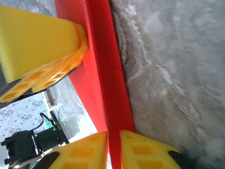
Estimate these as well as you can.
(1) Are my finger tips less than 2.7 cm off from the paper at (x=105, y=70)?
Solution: No.
